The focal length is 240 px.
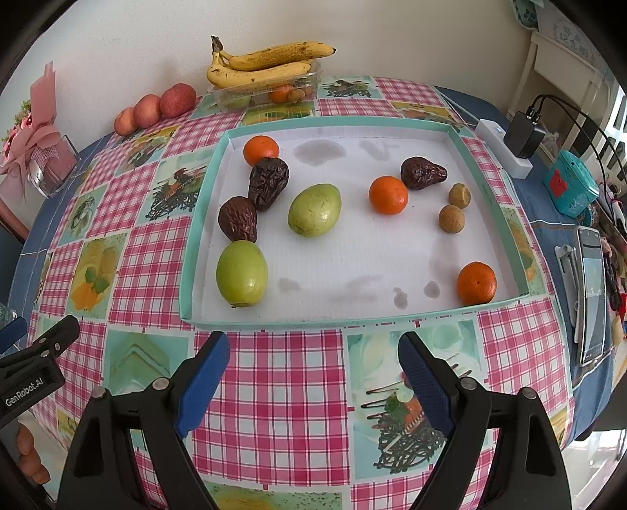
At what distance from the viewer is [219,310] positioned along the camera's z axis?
0.627ft

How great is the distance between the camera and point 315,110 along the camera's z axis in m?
0.31

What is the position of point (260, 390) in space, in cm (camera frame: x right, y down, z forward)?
(-3.9, 9.1, 16.3)

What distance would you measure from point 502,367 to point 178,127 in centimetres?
57.5

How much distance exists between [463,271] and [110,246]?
1.313ft

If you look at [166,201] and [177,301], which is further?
[166,201]

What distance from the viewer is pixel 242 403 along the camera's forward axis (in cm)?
15.8

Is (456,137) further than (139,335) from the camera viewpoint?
Yes

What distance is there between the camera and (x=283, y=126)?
256 millimetres

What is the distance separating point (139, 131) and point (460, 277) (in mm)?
642

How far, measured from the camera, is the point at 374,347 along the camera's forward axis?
0.17m

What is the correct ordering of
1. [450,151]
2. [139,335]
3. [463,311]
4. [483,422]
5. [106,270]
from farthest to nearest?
[450,151], [106,270], [139,335], [463,311], [483,422]

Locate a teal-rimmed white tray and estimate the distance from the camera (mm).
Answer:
(188, 283), 180 mm

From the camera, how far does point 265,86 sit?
28.9cm

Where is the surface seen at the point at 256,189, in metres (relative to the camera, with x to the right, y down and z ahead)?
(-0.053, -0.075, 0.213)

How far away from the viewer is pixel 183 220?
238 mm

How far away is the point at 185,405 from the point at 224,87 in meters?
0.41

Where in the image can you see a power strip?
[506, 149]

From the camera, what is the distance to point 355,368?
16.7 centimetres
